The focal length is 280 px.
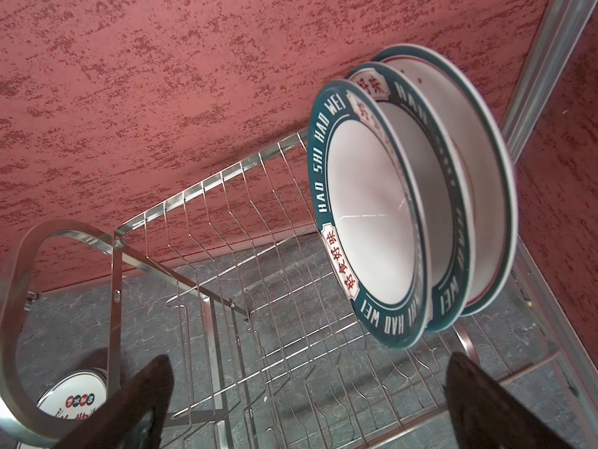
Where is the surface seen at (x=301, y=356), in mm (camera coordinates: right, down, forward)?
(4, 223, 515)

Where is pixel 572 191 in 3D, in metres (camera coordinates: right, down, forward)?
(0.390, -0.044, 0.387)

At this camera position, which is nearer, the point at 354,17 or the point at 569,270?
the point at 354,17

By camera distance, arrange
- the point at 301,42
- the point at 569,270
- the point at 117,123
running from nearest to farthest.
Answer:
the point at 301,42 → the point at 117,123 → the point at 569,270

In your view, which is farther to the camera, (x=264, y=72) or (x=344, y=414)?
(x=344, y=414)

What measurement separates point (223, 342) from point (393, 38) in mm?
560

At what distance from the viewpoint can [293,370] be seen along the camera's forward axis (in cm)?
50.6

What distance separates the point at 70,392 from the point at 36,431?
0.534 metres

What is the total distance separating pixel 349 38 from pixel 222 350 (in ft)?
1.775

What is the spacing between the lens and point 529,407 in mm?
394

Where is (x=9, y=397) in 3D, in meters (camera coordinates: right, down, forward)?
(-0.168, 0.093, 0.167)

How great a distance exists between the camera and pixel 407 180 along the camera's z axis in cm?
13.9

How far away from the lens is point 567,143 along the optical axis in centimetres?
37.5

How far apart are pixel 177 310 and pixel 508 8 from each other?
73.5cm

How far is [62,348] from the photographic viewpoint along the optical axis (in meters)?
0.670

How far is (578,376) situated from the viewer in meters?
0.419

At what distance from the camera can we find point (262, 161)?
0.303 m

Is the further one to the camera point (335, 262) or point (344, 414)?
point (344, 414)

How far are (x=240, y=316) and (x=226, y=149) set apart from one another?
32.3 centimetres

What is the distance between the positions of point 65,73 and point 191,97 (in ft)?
0.442

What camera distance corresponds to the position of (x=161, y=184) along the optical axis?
487mm

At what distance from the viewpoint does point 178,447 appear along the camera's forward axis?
0.502 meters

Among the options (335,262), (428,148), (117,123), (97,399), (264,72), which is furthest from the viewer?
(97,399)
